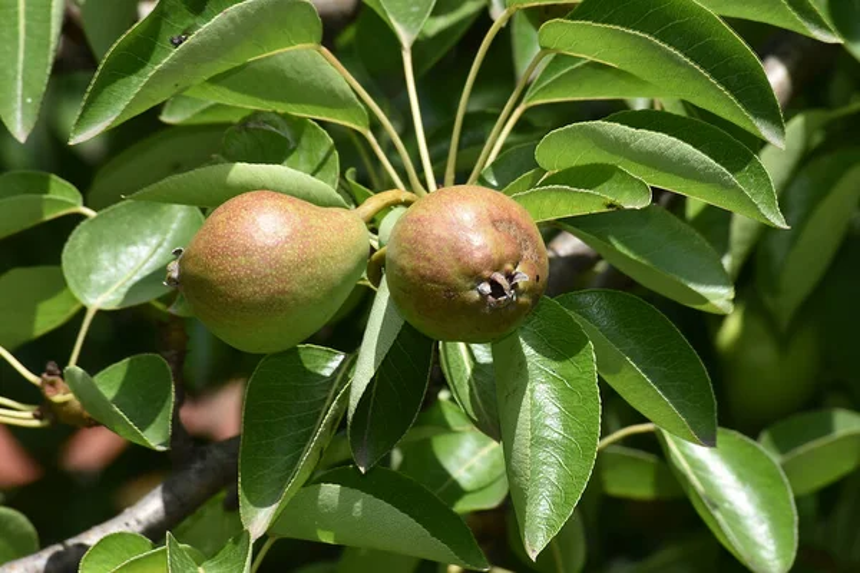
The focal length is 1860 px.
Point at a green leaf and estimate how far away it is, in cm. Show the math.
Pixel: (548, 419)
Edge pixels: (533, 556), (548, 298)
Size in the image = sqrt((548 - 533)^2 + (556 - 298)^2) = 258 px
Real size ≈ 6.5 cm
Distance from the camera = focal length * real size / size in the image = 1860 * 6.5 / 258 = 46.9 cm
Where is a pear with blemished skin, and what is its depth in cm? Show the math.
Pixel: (271, 270)
Edge pixels: (184, 294), (367, 239)
Size in the image = sqrt((367 - 184)^2 + (294 - 239)^2) = 191 px
Real size ≈ 4.7 cm
Distance from the camera = focal length * real size / size in the image = 1860 * 4.7 / 191 = 45.8 cm
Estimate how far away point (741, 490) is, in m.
0.571
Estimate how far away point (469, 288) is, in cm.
43.9
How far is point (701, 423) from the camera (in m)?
0.500
